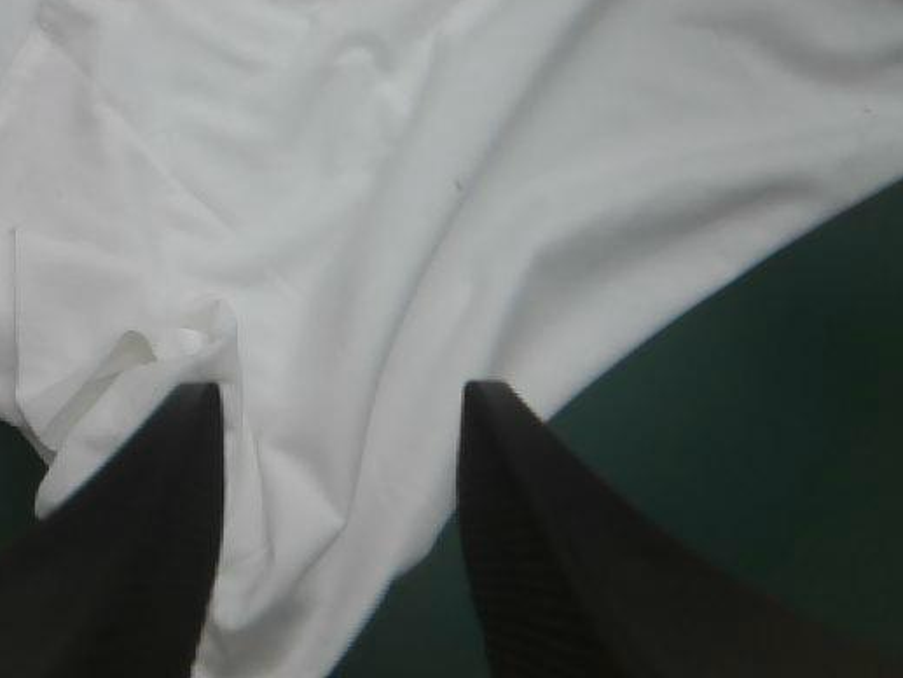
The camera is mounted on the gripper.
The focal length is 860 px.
Moving straight along its axis, the tool tip reaches the level of the T-shirt at (365, 103) after 0.272 metres.
To line the gripper up with the T-shirt at (365, 103), it needs to move 0.012 metres to the right.
